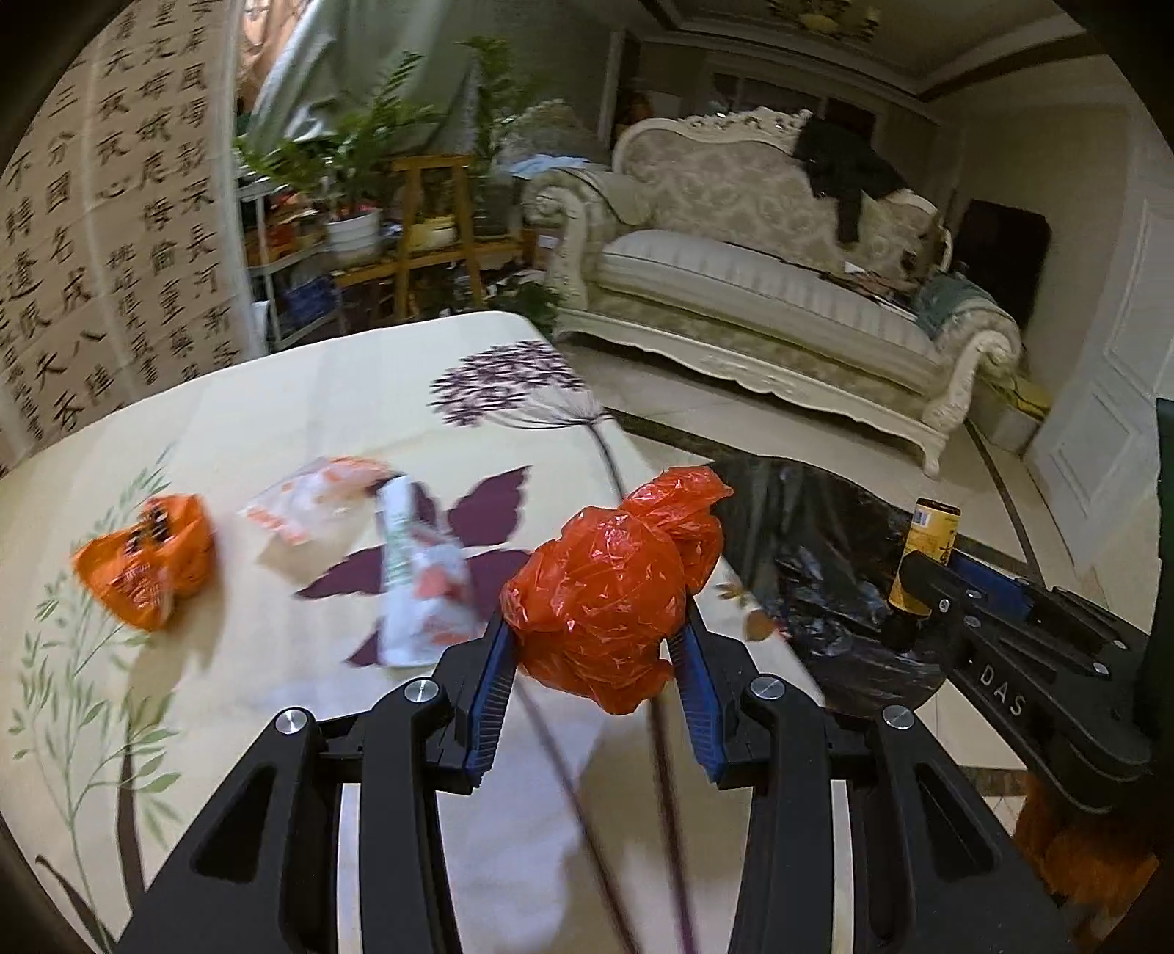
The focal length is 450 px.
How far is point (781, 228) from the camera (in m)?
1.59
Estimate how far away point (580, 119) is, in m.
2.95
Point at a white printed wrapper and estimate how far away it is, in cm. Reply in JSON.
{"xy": [430, 614], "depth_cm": 15.0}
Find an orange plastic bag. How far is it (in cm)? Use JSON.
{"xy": [596, 597], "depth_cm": 9.7}
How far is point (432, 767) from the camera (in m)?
0.06
